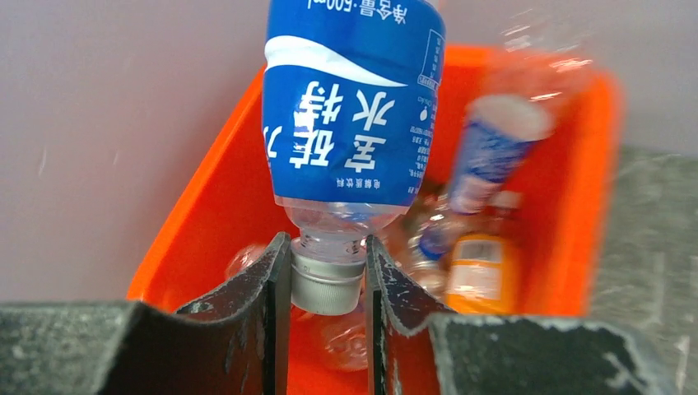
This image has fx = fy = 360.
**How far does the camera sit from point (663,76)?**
46.8 cm

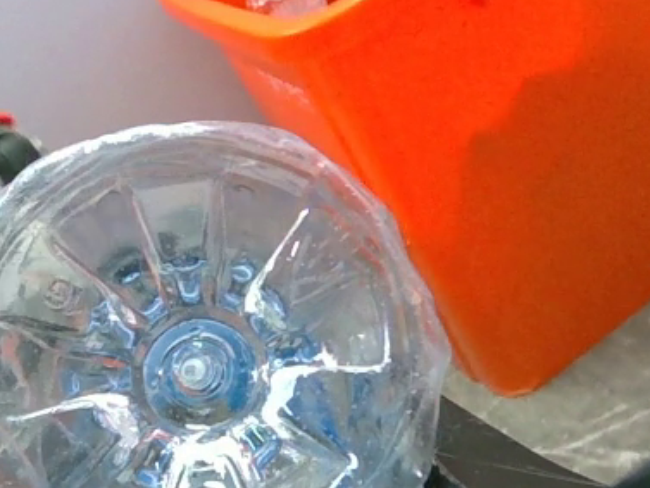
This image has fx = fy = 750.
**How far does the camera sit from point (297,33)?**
40.0 cm

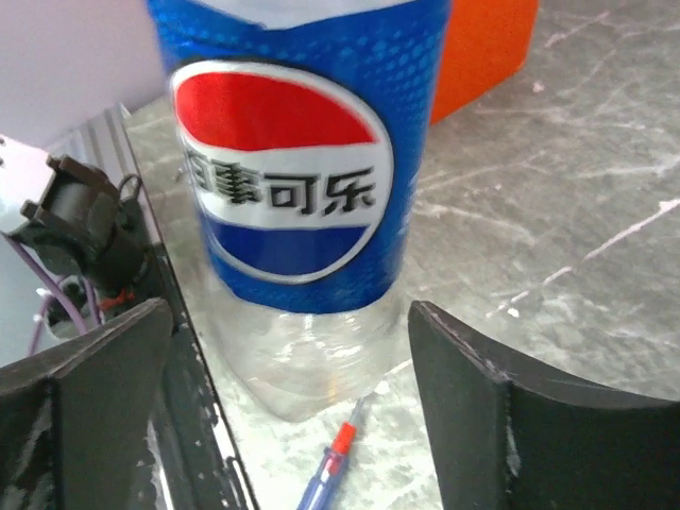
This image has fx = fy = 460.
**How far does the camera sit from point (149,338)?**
12.6 cm

